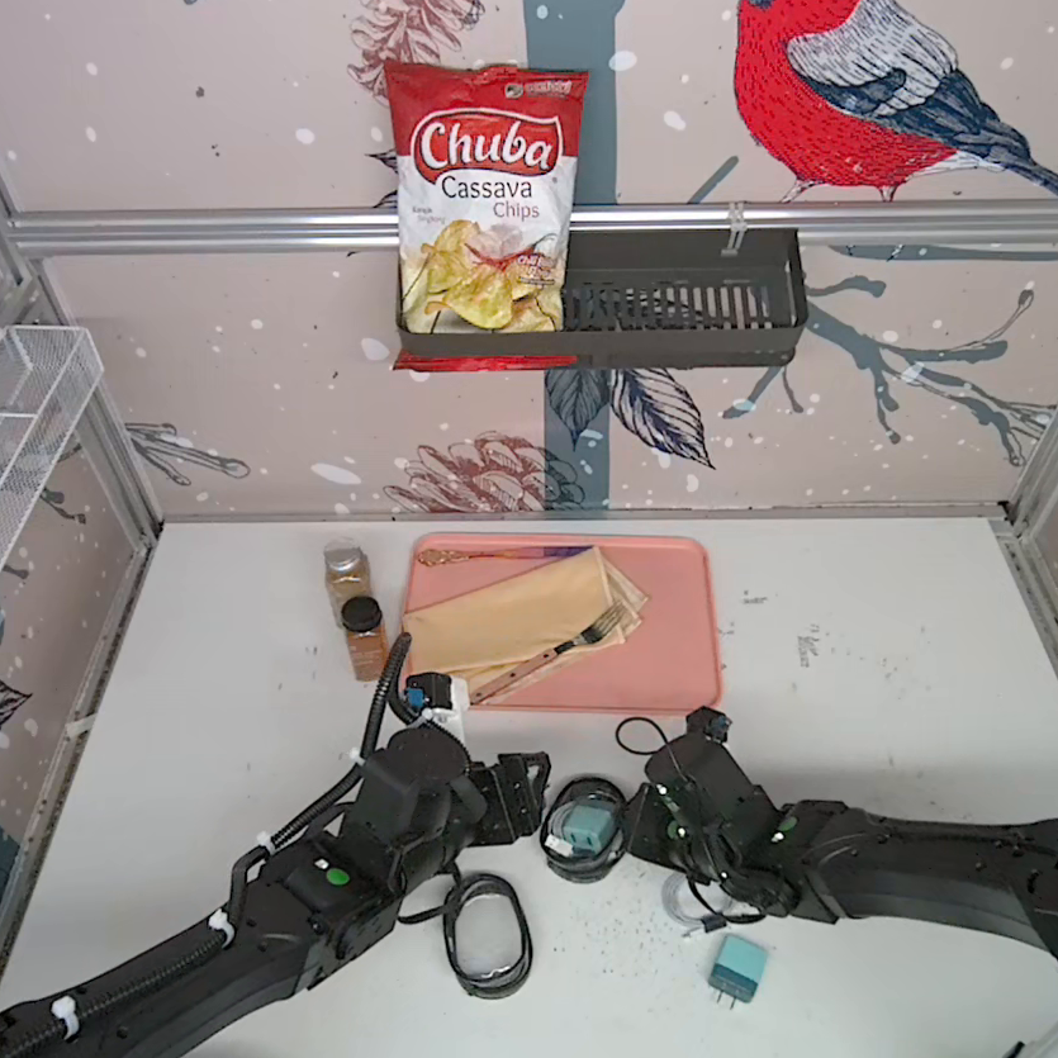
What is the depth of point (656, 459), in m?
1.22
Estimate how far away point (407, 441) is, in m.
1.19
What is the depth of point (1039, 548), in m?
1.25
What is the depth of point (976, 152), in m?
0.92
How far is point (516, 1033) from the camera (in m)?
0.83
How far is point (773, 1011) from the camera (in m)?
0.83
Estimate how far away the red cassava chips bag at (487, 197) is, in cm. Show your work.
Edges: (394, 197), (580, 197)
Physical size ~ 17.5 cm
Size in pixels = 580 - 394 = 186 px
Focal length ~ 920 px
Distance from the camera = focal length * physical size / size in pixels = 920 * 17.5 / 186 = 86.6 cm
